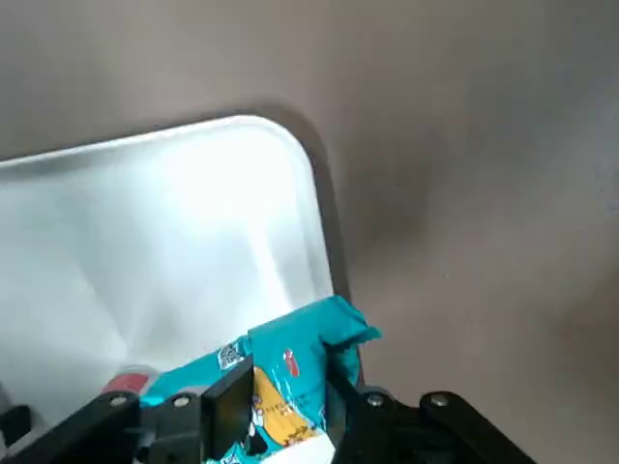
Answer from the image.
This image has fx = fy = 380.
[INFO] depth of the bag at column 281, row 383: 13.3 cm
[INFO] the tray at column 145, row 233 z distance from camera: 22.8 cm
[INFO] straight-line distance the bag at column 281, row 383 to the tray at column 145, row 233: 14.2 cm
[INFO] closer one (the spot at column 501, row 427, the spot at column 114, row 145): the spot at column 114, row 145
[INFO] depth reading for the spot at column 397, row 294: 22.9 cm
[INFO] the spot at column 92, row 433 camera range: 8.6 cm
